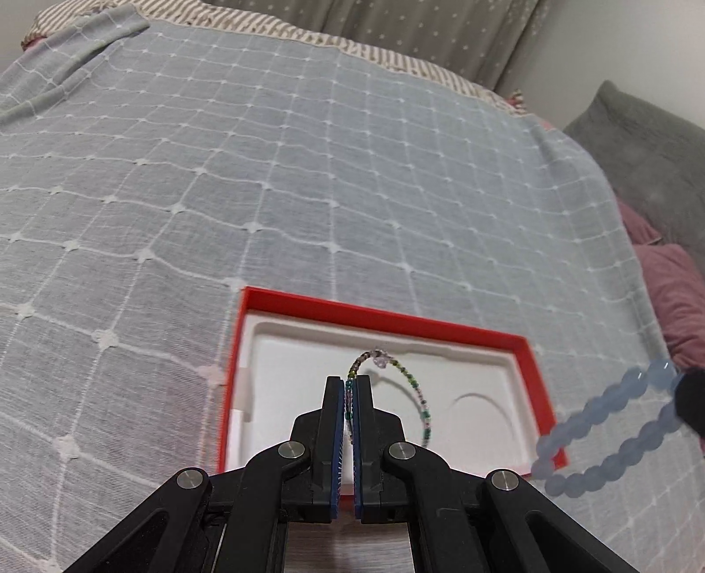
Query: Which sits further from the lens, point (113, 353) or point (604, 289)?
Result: point (604, 289)
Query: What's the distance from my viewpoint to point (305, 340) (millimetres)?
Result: 159
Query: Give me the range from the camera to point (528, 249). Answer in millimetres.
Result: 452
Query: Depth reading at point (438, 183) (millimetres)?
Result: 488
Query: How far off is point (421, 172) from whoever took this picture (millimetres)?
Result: 493
